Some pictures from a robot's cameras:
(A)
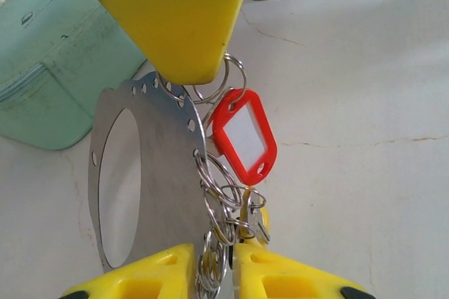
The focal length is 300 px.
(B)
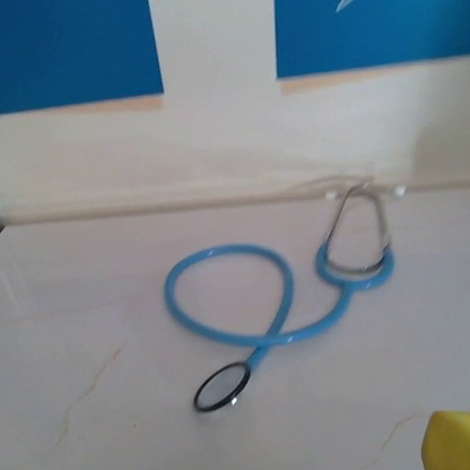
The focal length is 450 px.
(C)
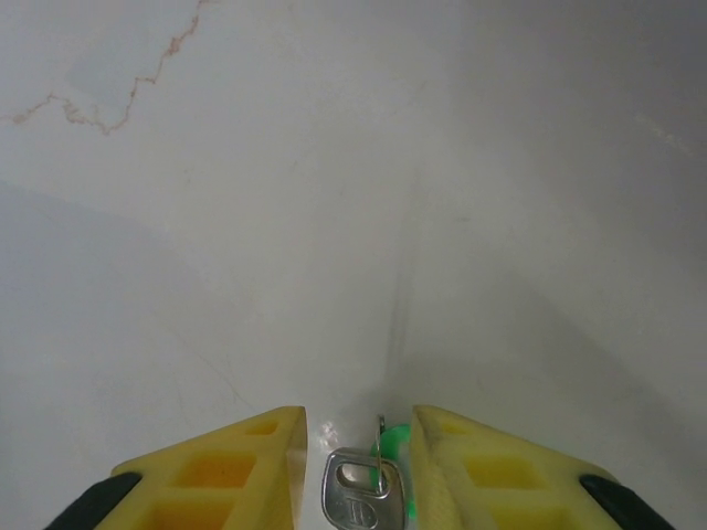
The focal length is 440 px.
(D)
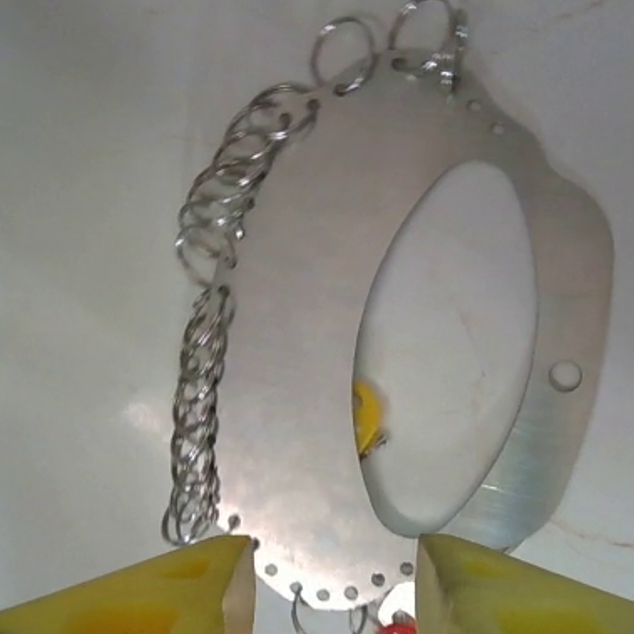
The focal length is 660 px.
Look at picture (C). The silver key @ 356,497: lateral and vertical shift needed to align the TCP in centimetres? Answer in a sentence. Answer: For the TCP to aim directly at the silver key @ 356,497, the required in-plane correction is 0.0 centimetres left and 3.4 centimetres down.
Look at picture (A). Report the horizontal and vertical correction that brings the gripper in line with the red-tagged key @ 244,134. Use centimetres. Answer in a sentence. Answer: Before approaching the red-tagged key @ 244,134, the arm must first move 1.1 centimetres right and 3.2 centimetres up.
